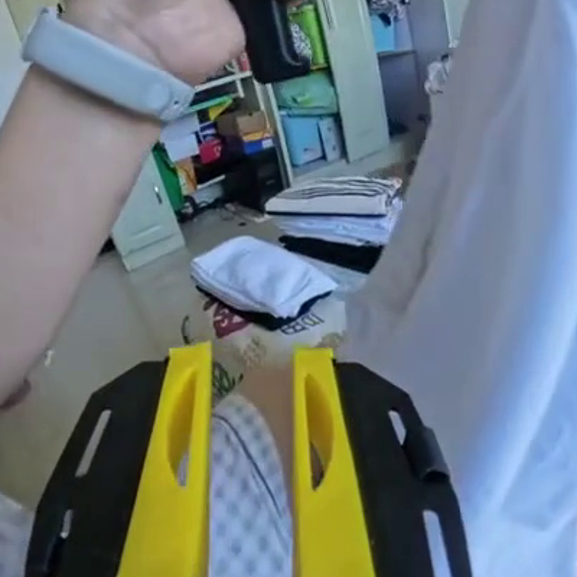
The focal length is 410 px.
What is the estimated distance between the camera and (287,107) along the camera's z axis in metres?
2.392

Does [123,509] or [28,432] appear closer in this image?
[123,509]

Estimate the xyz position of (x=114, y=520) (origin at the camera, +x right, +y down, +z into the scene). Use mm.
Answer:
(-31, 41, 61)

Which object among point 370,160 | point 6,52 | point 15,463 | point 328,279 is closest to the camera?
point 328,279

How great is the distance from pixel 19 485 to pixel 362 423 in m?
1.532

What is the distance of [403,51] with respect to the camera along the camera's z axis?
8.438 ft

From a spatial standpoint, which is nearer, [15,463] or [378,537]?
[378,537]

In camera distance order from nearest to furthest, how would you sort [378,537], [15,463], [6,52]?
[378,537]
[15,463]
[6,52]

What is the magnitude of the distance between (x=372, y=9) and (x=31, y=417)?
305.4 centimetres

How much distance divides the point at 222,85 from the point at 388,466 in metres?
2.463

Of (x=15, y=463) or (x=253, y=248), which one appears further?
(x=15, y=463)

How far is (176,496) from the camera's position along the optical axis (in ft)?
0.219

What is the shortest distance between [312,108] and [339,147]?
0.335m

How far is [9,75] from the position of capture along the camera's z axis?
1.881 metres

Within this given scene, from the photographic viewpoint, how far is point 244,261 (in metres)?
0.787

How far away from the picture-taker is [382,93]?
2.694 metres

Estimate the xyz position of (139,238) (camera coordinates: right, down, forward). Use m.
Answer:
(-0.844, -0.302, 2.235)

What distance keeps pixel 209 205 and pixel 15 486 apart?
219.0cm

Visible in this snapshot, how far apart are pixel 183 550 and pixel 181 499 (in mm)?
10

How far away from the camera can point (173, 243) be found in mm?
2356

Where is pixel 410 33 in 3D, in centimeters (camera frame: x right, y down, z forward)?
(85.4, -176.2, 250.7)

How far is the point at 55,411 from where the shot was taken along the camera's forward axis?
138.8cm

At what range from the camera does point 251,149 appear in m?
2.280
